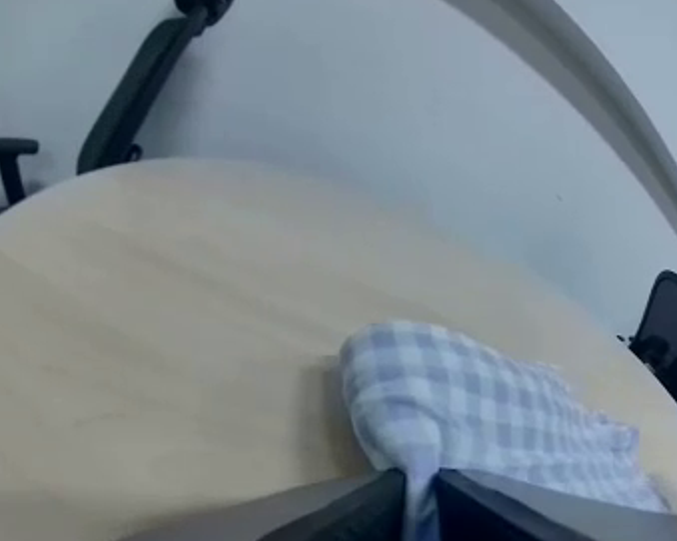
Depth check: which is nearer the camera, the spot at pixel 424,64 or the spot at pixel 206,388?
Answer: the spot at pixel 206,388
distance from camera to the spot at pixel 642,348? Use cm.
Answer: about 85.6 cm
Along the camera's viewing axis, how much farther is the spot at pixel 568,122 than the spot at pixel 334,206? Use cm.
Answer: about 43.5 cm
Estimate, in the real 3D scene, the distance from the spot at pixel 610,200 to the spot at pixel 672,234. Use cm.
Answer: about 90.5 cm
What's the depth to the spot at pixel 672,234? Use cm.
Answer: about 129.4 cm
From the camera, how far is the spot at pixel 610,200? Use cm.
Answer: about 113.1 cm
need distance the spot at pixel 206,388 to the spot at pixel 424,64
Use cm.
Answer: about 103.0 cm
